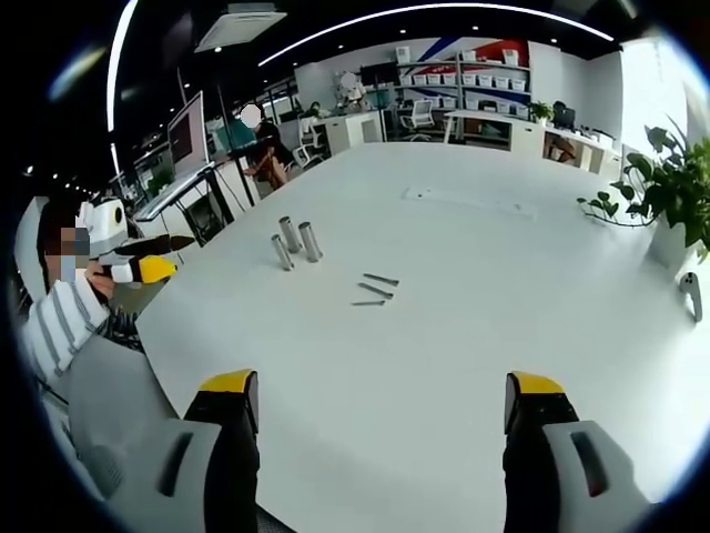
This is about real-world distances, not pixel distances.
- Straight-line distance, point (459, 310) to point (306, 160)?
- Estimated: 2621 mm.
- Straight-line distance, point (442, 431) to point (353, 212)?
- Estimated: 424 mm.
- Straight-line distance, point (403, 433) to point (419, 368)?
- Estimated: 69 mm.
- What's the distance to point (419, 368) from the camera position?
- 218 mm or so.
